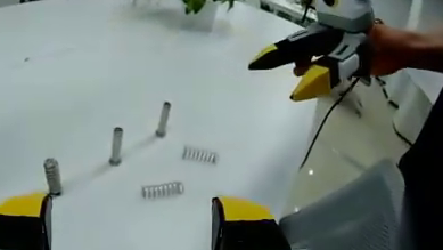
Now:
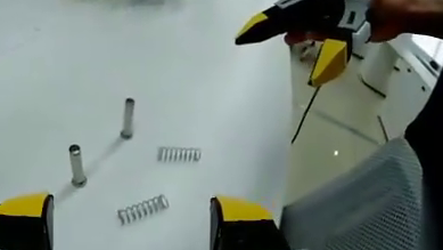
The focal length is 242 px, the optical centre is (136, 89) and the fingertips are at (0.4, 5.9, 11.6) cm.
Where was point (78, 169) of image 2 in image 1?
[116, 149]
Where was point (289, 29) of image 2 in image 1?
[297, 60]
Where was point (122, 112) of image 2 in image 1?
[159, 113]
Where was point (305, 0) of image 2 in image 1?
[313, 35]
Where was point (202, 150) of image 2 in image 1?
[219, 154]
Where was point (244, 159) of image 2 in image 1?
[254, 169]
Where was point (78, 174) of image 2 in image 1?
[115, 154]
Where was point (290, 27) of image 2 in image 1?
[298, 59]
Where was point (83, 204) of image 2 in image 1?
[113, 182]
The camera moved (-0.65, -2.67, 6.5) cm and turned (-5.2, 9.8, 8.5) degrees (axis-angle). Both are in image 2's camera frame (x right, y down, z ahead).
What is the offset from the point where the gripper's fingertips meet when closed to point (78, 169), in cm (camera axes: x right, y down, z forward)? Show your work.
Same point in image 1: (116, 149)
Lens distortion: too large to triangulate
Depth ≈ 22.9 cm
Right of the camera ≈ -5.8 cm
Down from the camera ≈ 8.1 cm
From the fingertips = (right, down, depth) - fingertips = (-5.8, 8.1, 22.9) - (0.4, 5.9, 11.6) = (-6.2, 2.2, 11.3) cm
Is that point where the fingertips would close? no
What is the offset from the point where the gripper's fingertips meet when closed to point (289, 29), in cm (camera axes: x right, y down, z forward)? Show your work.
Same point in image 1: (297, 60)
Lens distortion: too large to triangulate
Depth ≈ 22.9 cm
Right of the camera ≈ 17.5 cm
Down from the camera ≈ -6.9 cm
From the fingertips = (right, down, depth) - fingertips = (17.5, -6.9, 22.9) - (0.4, 5.9, 11.6) = (17.1, -12.8, 11.3) cm
Is that point where the fingertips would close? no
